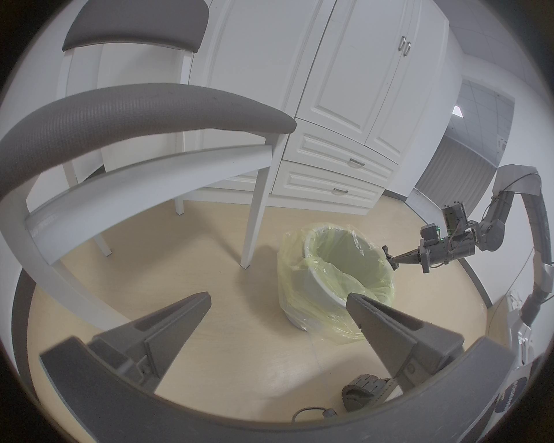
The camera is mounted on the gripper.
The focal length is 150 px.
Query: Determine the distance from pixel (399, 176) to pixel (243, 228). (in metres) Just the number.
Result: 2.162
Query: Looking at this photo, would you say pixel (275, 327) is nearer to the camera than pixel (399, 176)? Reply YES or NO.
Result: YES
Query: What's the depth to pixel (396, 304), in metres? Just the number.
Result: 0.494
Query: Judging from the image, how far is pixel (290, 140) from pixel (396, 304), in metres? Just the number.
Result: 0.845
